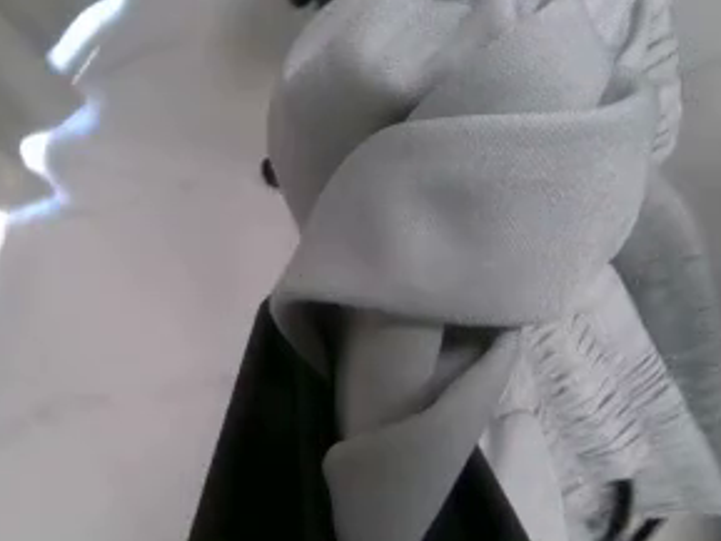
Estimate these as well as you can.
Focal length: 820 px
Q1. Could you check if the surface at (113, 163) is closer to the camera than 100 centimetres? Yes or no?
A1. no

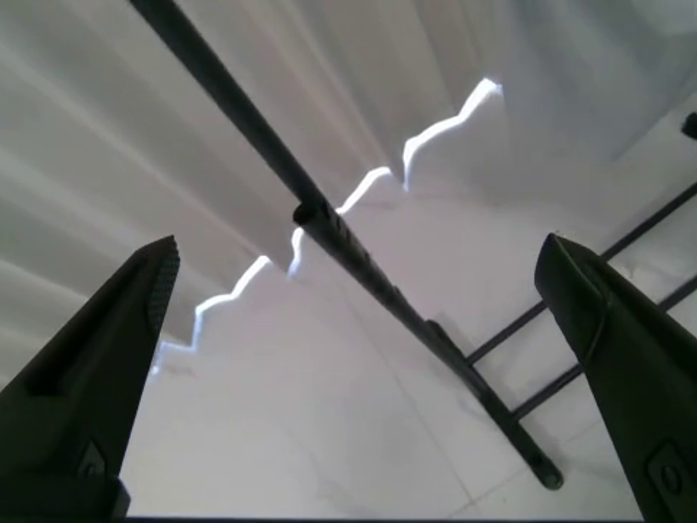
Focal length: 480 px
Q2. Could you check if the surface at (655, 250) is closer to the camera than 200 centimetres? Yes or no?
A2. yes

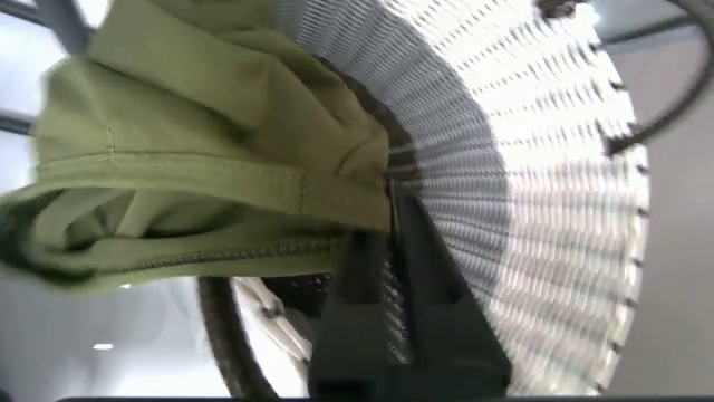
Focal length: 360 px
Q3. Could you check if the surface at (111, 341) is closer to the camera than 80 centimetres? Yes or no?
A3. yes

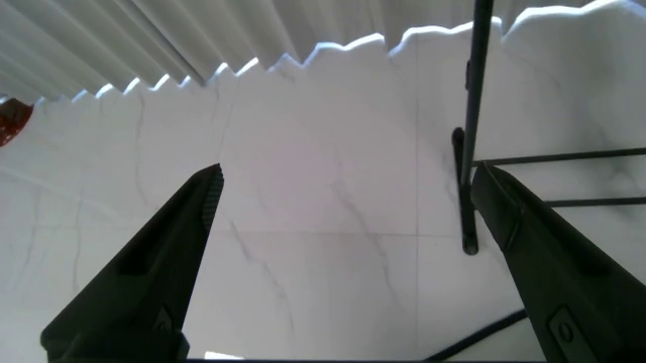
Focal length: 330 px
Q4. Could you check if the surface at (372, 180) is closer to the camera than 80 centimetres? Yes or no?
A4. no

